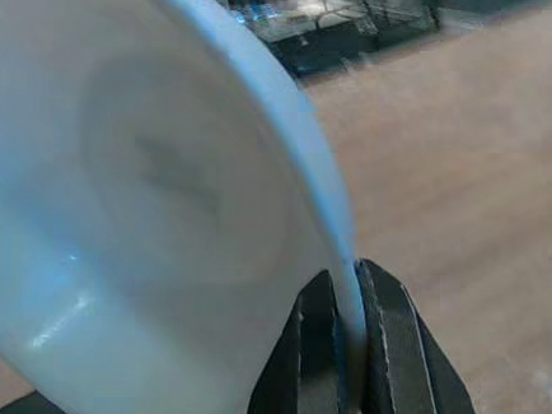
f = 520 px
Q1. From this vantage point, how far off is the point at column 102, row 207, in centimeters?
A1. 16.9 centimeters.

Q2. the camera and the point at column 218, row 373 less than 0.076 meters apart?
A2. No.

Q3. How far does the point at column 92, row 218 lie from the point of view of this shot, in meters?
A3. 0.172 meters.

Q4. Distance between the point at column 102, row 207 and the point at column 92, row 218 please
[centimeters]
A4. 0.7 centimeters.

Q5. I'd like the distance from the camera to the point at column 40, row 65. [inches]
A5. 5.4 inches.

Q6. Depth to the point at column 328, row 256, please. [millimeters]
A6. 81 millimeters.

